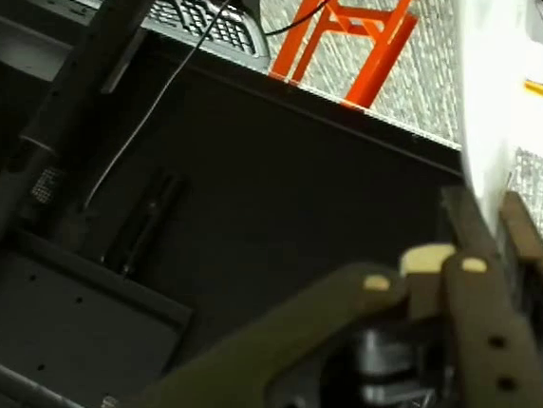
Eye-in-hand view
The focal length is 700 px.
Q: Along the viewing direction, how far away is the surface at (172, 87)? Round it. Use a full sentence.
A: In camera coordinates, the surface at (172, 87) has a depth of 43 inches.
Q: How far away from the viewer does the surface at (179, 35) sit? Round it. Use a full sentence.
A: The surface at (179, 35) lies at roughly 50 inches from the camera.
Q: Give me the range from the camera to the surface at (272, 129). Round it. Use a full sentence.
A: Along the camera's viewing axis, the surface at (272, 129) is 41 inches out.
